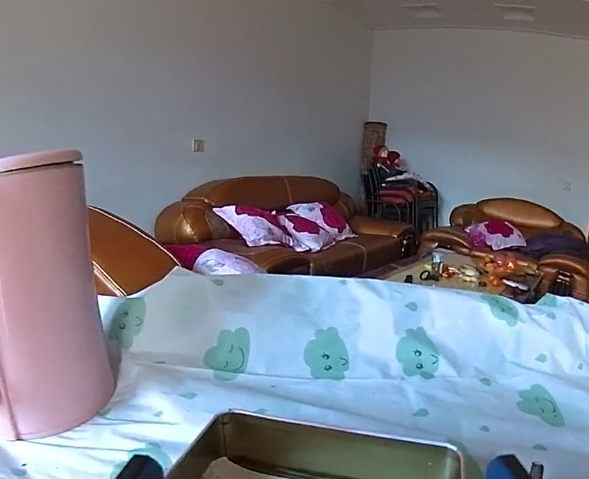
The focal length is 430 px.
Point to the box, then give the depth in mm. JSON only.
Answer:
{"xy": [334, 444], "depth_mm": 228}

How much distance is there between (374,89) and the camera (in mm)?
4827

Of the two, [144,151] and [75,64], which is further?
[144,151]

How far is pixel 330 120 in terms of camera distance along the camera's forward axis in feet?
13.943

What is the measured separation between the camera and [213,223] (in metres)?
2.602

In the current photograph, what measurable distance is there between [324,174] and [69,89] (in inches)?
104.63

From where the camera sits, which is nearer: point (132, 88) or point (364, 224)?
point (132, 88)

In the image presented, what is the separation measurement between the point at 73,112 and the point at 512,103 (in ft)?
13.023

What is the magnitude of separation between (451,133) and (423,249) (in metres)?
1.644

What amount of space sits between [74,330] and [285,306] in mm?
216

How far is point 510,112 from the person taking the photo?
3.956 m

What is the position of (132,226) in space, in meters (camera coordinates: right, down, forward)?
(-0.532, -0.063, 1.339)

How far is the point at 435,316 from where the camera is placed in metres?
0.429

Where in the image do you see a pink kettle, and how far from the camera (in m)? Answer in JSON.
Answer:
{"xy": [14, 299], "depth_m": 0.257}

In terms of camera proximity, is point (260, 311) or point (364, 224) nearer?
point (260, 311)

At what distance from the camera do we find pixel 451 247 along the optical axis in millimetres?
3443

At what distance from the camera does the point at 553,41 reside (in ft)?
11.772

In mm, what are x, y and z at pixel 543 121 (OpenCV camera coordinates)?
(2491, -1373, 3762)

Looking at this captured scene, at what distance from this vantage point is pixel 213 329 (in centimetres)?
41.1
